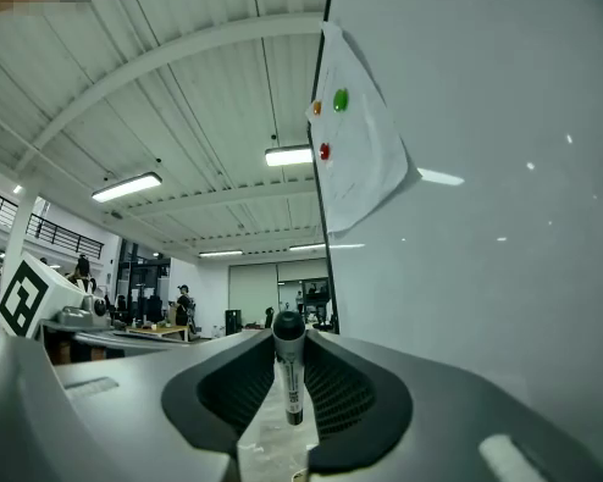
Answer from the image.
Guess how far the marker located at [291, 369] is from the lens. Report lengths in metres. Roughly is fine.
0.1 m.

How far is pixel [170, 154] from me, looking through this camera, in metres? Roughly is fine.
Estimated at 1.8 m.

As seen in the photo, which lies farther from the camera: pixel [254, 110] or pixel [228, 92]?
Pixel [254, 110] is the more distant one.

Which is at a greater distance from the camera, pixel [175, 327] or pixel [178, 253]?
The farther one is pixel [178, 253].

